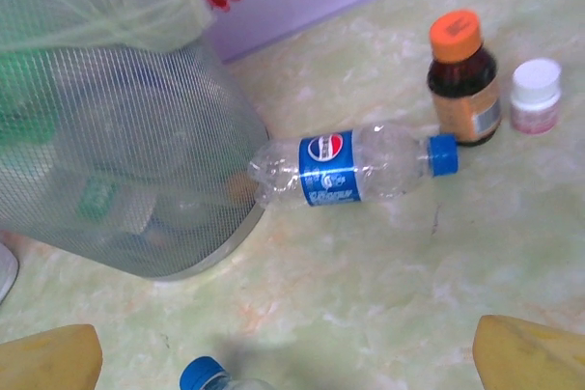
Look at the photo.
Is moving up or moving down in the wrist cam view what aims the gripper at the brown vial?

Up

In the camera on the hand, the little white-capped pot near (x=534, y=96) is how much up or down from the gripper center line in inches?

Up: 1.1 inches

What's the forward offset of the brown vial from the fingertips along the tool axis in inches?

Roughly 7.1 inches

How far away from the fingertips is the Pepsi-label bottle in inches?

Roughly 7.7 inches

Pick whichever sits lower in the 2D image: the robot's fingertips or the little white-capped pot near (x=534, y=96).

The robot's fingertips

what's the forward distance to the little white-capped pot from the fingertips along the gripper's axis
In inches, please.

Roughly 7.0 inches

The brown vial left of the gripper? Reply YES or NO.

NO

